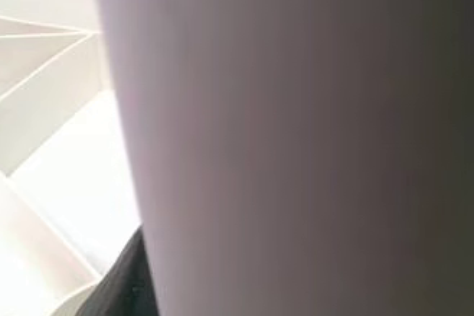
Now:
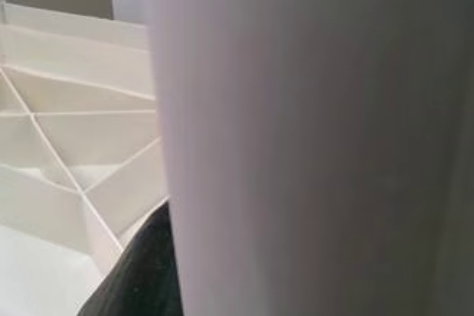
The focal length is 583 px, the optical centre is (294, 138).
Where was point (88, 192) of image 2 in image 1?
out of view
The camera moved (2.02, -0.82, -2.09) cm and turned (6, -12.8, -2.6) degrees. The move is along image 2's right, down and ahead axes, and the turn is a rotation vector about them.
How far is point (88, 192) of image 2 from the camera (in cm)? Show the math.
Match in image 1: out of view, so can't triangulate
Estimated depth: about 24.7 cm
